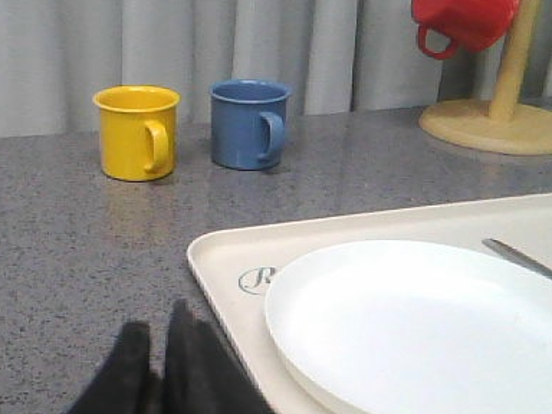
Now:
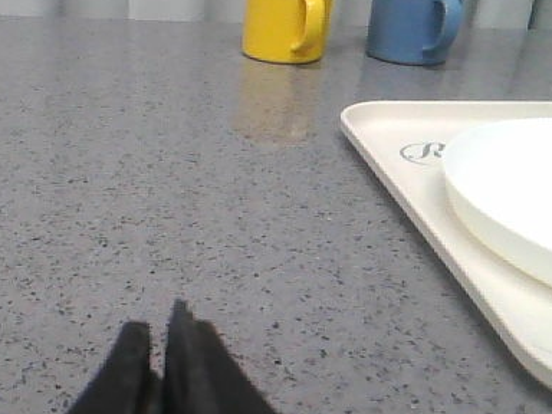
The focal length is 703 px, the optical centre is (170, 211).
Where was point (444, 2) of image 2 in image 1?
[269, 119]
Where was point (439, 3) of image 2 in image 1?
[264, 120]
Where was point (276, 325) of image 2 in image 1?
out of view
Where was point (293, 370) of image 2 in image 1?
out of view
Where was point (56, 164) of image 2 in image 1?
out of view
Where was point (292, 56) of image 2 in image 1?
[146, 175]
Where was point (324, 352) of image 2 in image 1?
out of view
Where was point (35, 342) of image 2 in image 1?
out of view
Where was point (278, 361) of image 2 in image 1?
out of view
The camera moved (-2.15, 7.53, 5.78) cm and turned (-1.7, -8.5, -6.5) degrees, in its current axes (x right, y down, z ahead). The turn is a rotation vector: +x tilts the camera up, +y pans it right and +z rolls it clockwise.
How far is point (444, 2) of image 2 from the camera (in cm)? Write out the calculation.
Same point in image 1: (269, 119)
Lens distortion: small
Without the rotation = (269, 119) rotated by (1.7, 8.5, 6.5) degrees = (390, 113)
Disparity in y = 113 - 2 = 111 px
Pixels from centre = 113 - 211 = -98 px
Depth = (focal length × move down - pixels from centre × move ahead) / disparity = (703 × 7.53 - (-98) × 5.78) / 111 = (5293.59 - (-566.44)) / 111 = 5860.03 / 111 = 52.8 cm
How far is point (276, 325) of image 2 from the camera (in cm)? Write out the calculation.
Same point in image 1: out of view, so can't triangulate
Estimated depth ≈ 24.7 cm
